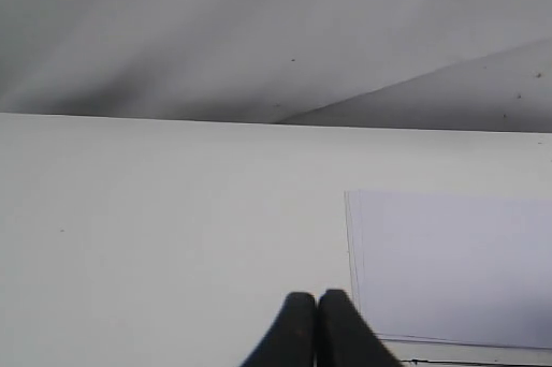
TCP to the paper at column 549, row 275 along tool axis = 303 millimetres
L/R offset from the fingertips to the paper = 199 millimetres to the right
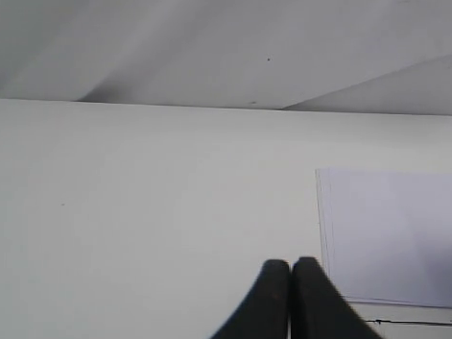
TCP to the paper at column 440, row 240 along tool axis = 304 millimetres
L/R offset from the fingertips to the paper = 144 millimetres to the right
